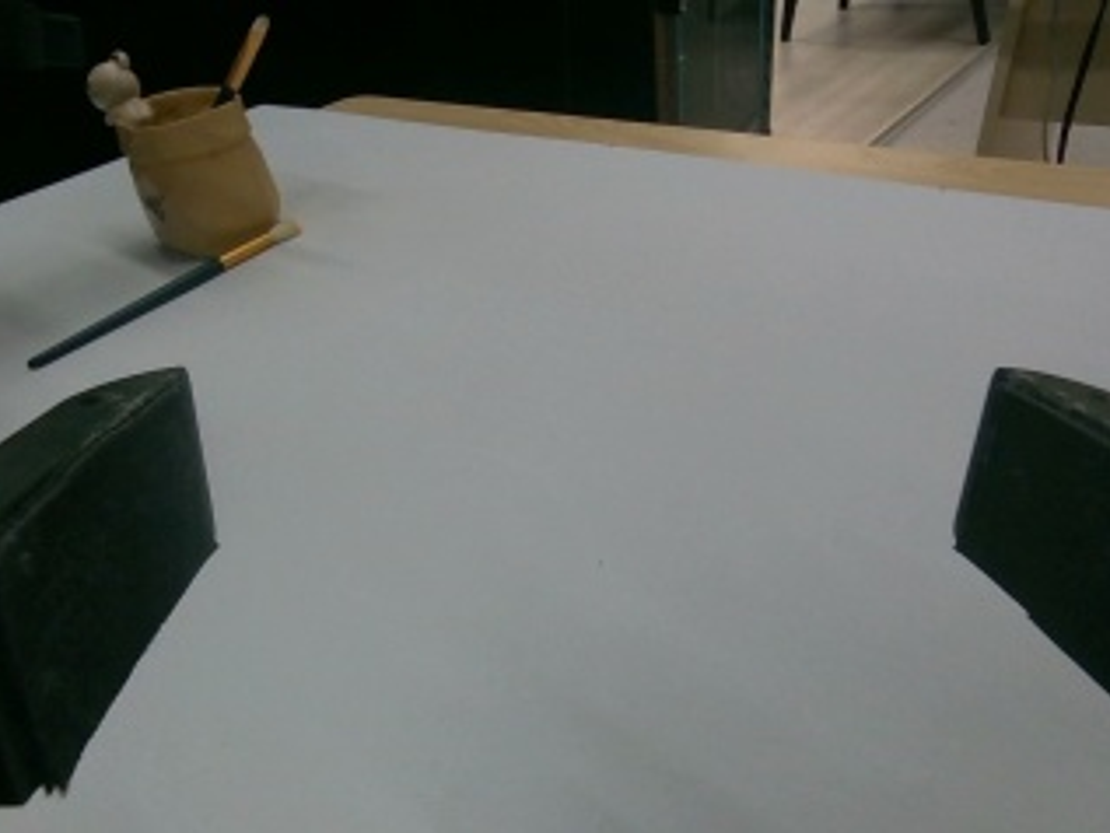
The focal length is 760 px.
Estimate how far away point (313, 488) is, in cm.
26.3
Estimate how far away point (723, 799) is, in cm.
16.1
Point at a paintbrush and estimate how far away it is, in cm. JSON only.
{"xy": [288, 229], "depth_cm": 44.5}
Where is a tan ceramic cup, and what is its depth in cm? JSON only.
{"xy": [201, 169], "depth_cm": 40.9}
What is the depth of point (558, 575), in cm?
21.7
